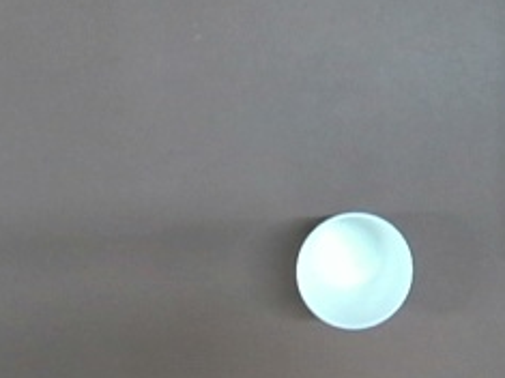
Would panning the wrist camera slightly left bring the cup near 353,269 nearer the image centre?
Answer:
No.
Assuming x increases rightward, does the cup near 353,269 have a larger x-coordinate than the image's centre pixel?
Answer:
Yes.
